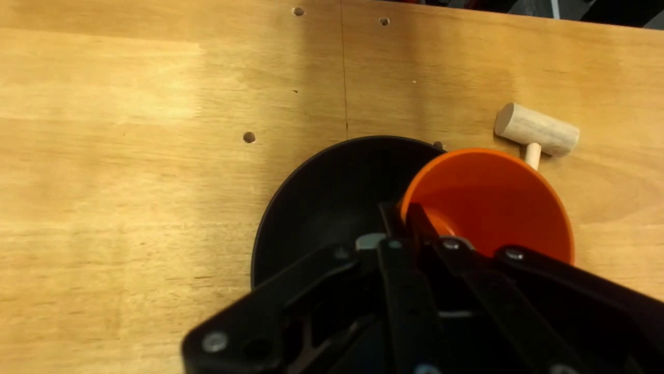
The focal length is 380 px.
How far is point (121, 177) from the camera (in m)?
0.28
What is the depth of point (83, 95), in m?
0.29
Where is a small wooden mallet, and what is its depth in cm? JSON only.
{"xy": [547, 135], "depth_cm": 32.4}
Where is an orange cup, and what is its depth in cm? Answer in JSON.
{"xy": [489, 201], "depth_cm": 21.1}
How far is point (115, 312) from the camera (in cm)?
24.9
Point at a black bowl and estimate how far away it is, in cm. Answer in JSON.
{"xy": [321, 212], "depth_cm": 27.6}
